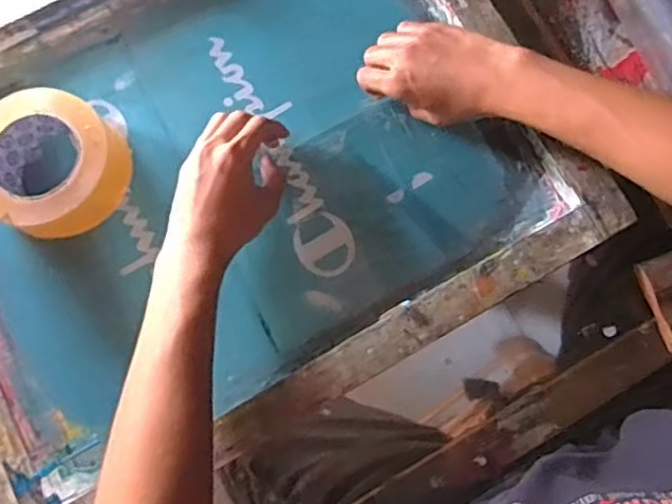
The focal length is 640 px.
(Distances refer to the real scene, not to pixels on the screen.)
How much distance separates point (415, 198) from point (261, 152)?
0.481ft

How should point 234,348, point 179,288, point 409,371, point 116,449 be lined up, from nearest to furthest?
point 116,449, point 179,288, point 234,348, point 409,371

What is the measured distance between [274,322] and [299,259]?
0.195ft

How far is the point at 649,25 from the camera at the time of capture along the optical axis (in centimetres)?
53.7

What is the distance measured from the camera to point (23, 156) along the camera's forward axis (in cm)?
63.1

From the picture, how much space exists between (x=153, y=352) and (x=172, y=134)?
23.9cm

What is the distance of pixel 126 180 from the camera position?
630 millimetres

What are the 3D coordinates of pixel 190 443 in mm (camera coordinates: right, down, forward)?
(-93, 125, 450)

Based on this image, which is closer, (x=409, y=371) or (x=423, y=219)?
(x=423, y=219)

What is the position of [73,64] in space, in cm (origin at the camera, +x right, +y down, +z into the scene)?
(-24.9, -18.1, 65.6)

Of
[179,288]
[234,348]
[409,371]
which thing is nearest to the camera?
[179,288]

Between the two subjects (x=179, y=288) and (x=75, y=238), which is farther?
(x=75, y=238)

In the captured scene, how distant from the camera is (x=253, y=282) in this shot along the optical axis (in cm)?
59.0

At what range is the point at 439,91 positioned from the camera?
509mm

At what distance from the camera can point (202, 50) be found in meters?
0.638

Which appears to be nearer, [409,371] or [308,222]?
[308,222]

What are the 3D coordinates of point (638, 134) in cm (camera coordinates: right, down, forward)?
(20.8, -8.1, 41.6)

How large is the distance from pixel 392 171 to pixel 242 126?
0.139 m

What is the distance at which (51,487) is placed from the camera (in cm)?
57.9

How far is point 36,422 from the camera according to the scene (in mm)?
600

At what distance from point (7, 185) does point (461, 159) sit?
15.88 inches

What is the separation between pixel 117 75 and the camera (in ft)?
2.127

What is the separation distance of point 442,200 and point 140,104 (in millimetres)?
302
